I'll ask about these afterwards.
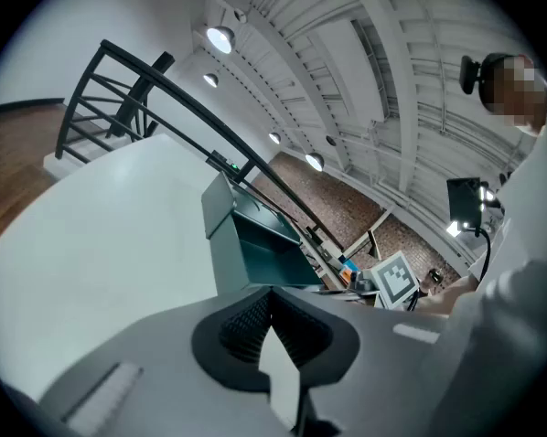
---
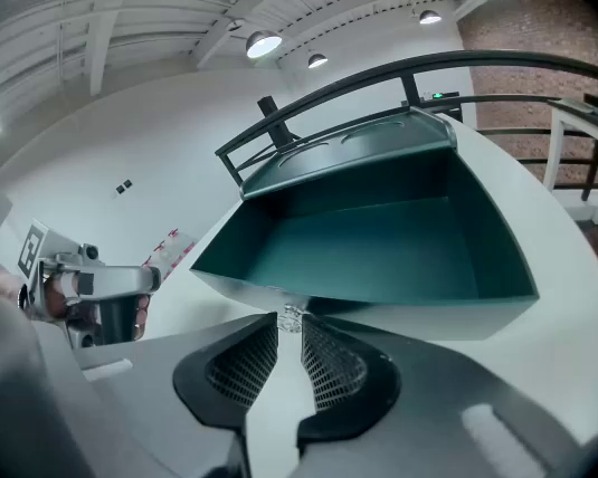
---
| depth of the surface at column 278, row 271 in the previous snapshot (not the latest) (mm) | 345 |
